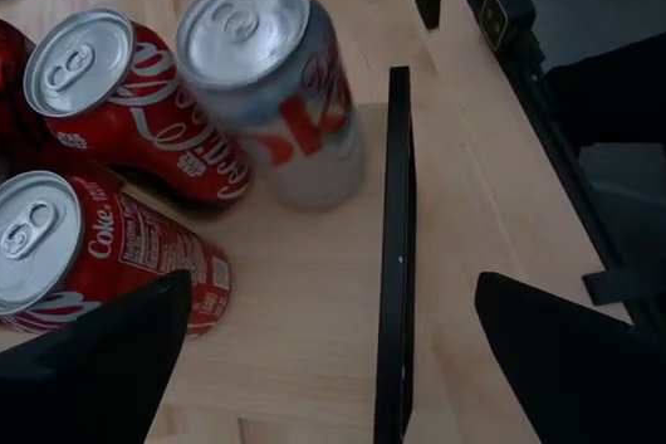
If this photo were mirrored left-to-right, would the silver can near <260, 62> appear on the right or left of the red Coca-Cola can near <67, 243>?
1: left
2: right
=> 1
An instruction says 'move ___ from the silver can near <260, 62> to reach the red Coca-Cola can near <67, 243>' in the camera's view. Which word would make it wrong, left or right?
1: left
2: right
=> 2
